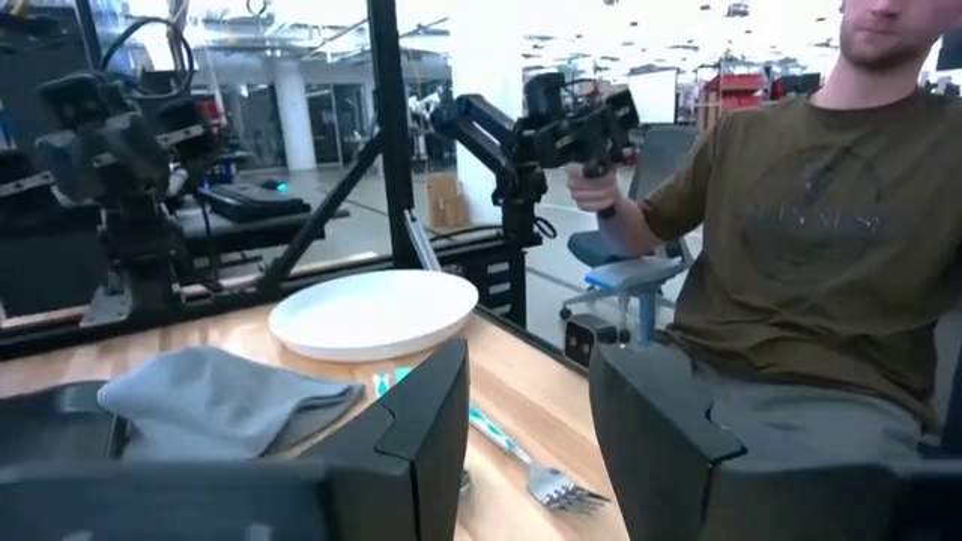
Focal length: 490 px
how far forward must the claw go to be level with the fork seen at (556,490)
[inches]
6.4 in.
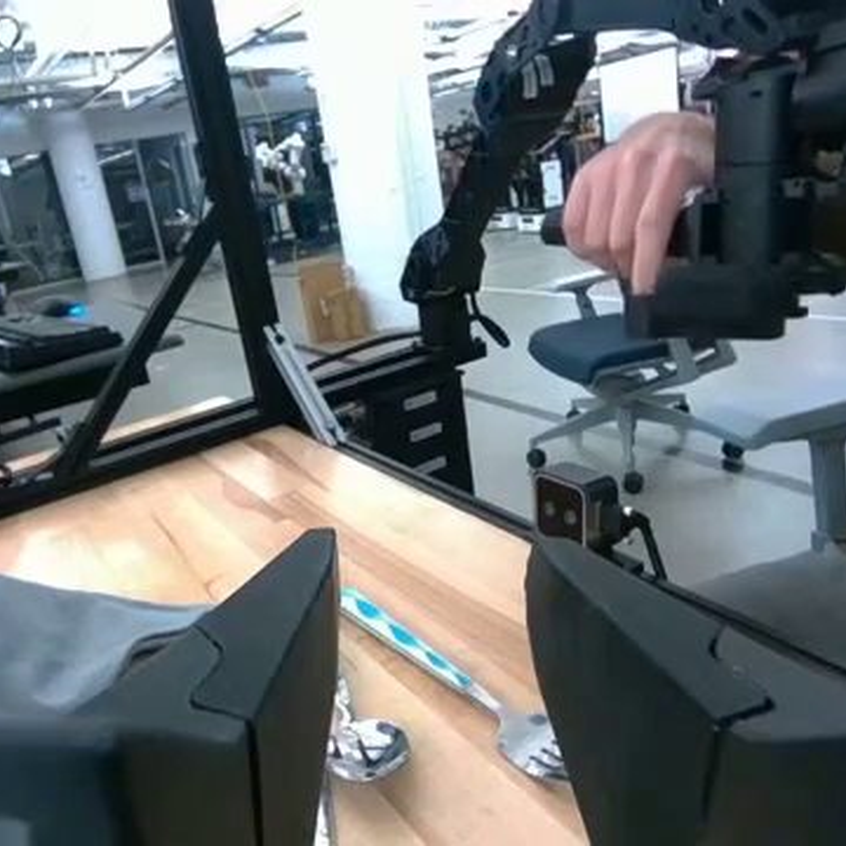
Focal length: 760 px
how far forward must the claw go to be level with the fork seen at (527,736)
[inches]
6.7 in.
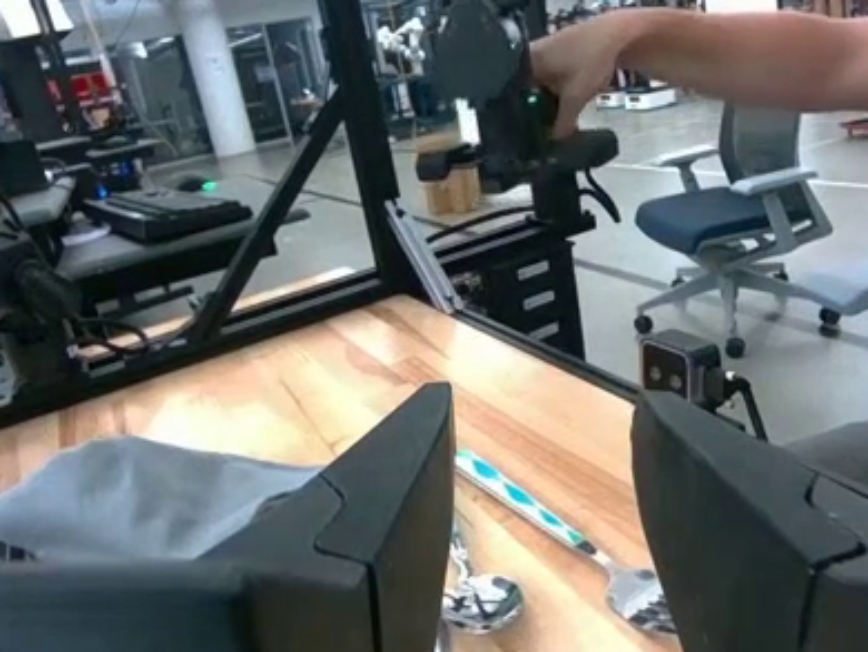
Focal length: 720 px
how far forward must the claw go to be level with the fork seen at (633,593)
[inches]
6.6 in.
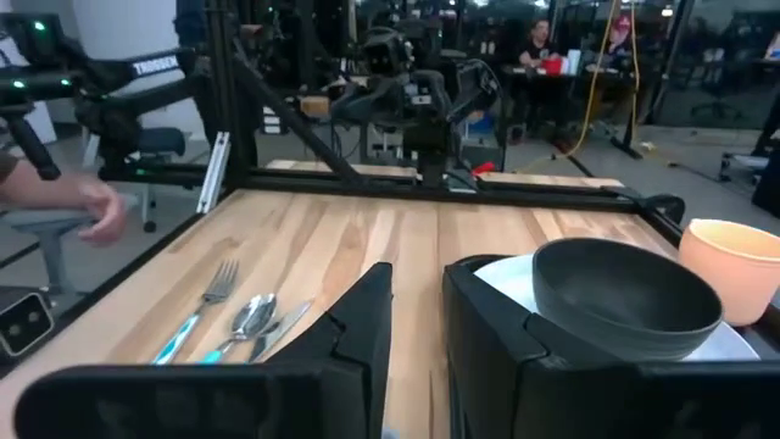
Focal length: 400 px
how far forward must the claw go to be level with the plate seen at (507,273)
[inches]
11.9 in.
